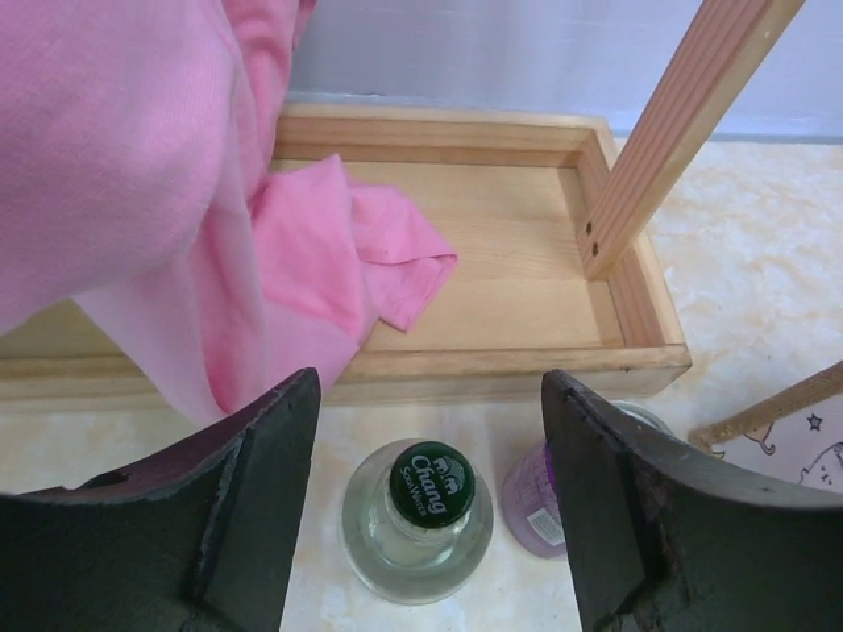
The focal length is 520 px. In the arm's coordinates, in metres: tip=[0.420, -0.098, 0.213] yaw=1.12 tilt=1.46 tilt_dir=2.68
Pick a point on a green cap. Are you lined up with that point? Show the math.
Green cap: pixel (418, 507)
Spot straight below the gripper: (400, 525)
Offset right in the image ≈ -0.002 m
Offset up in the image ≈ -0.029 m, after correcting for the viewing angle (in raw pixels, the point is above the landing spot)
Image right, in the arm's axes = (cos(yaw), sin(yaw)) = (cos(1.12), sin(1.12)) = (0.436, 0.900)
Image up, in the arm's axes = (-sin(yaw), cos(yaw)) = (-0.900, 0.436)
Move = offset right * image right + offset up * image up = -0.002 * (0.436, 0.900) + (-0.029) * (-0.900, 0.436) = (0.025, -0.014) m
Goal = tip + move = (0.420, -0.098) + (0.025, -0.014) = (0.445, -0.112) m
Distance to move = sqrt(0.025^2 + (-0.014)^2) = 0.029 m
Lined up (within 0.02 m)? 0.029 >= 0.02, so no
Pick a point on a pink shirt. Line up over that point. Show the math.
Pink shirt: pixel (157, 170)
Spot straight below the gripper: (400, 525)
Offset right in the image ≈ -0.052 m
Offset up in the image ≈ -0.002 m
Image right, in the arm's axes = (cos(yaw), sin(yaw)) = (cos(1.12), sin(1.12)) = (0.436, 0.900)
Image up, in the arm's axes = (-sin(yaw), cos(yaw)) = (-0.900, 0.436)
Move = offset right * image right + offset up * image up = -0.052 * (0.436, 0.900) + (-0.002) * (-0.900, 0.436) = (-0.021, -0.048) m
Goal = tip + move = (0.420, -0.098) + (-0.021, -0.048) = (0.399, -0.146) m
Distance to move = sqrt((-0.021)^2 + (-0.048)^2) = 0.052 m
Already lined up (within 0.02 m)? 0.052 >= 0.02, so no
